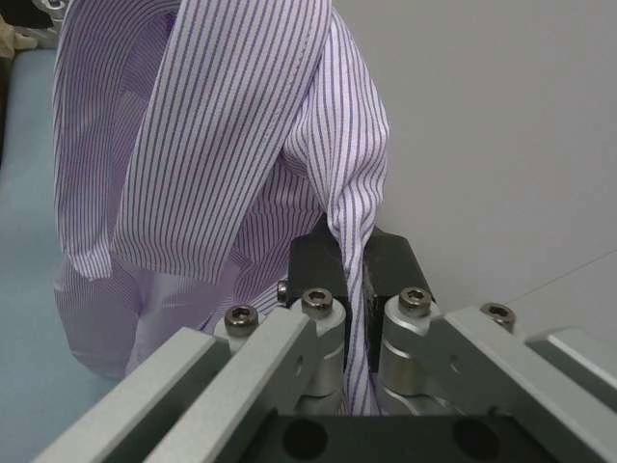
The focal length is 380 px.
- depth to the point at (x=379, y=245): 0.16 meters
